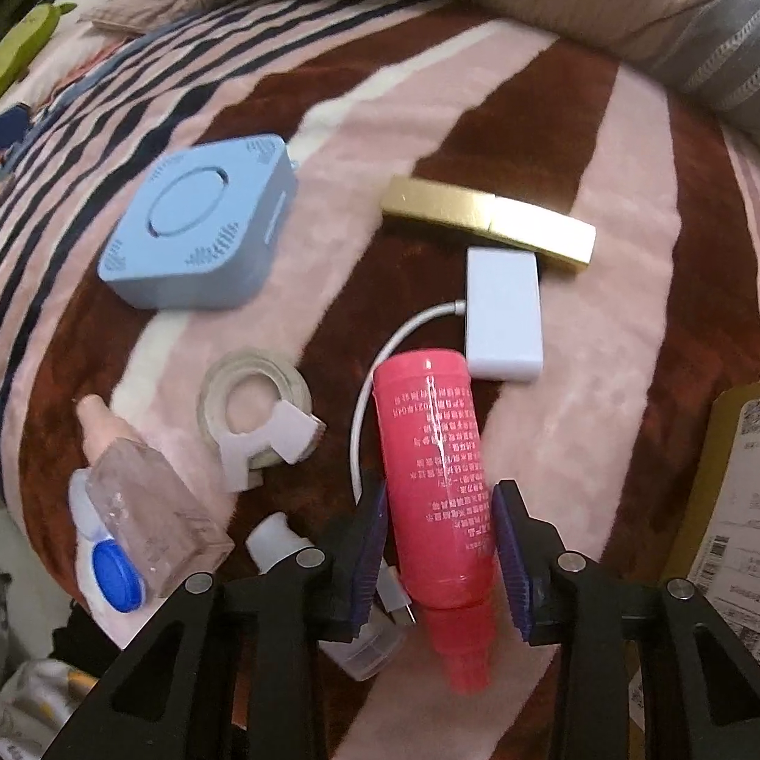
The depth of the white adapter near (505, 349) is 0.126 m.
The true width of the white adapter near (505, 349) is 0.027 m.
Measured in 3D, the distance from the gold bar-shaped box near (532, 228) to the white adapter near (505, 349) is 0.054 m.
In this image, the depth of the white bottle near (272, 542) is roughly 0.105 m.
The depth at the gold bar-shaped box is 0.136 m.
